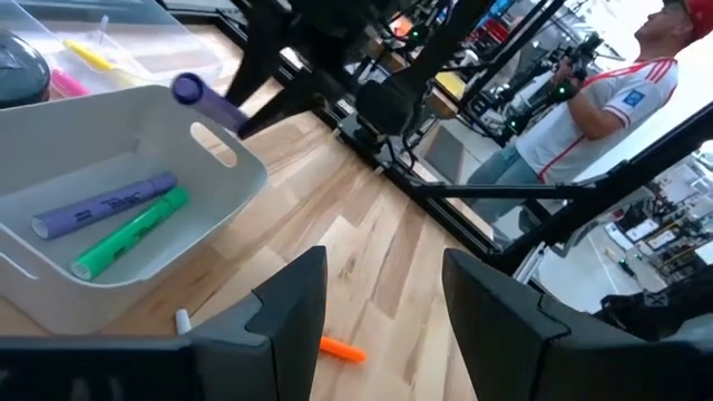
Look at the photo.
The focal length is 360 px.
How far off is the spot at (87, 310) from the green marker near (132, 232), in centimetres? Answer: Straight line: 9.2 cm.
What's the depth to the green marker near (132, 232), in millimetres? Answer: Looks like 291 mm.
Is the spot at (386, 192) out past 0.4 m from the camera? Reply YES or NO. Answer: YES
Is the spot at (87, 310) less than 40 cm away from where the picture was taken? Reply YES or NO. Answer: YES
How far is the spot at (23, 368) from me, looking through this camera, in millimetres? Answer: Roughly 35 mm from the viewpoint.
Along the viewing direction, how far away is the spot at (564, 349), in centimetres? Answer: It's roughly 5.6 cm from the lens.
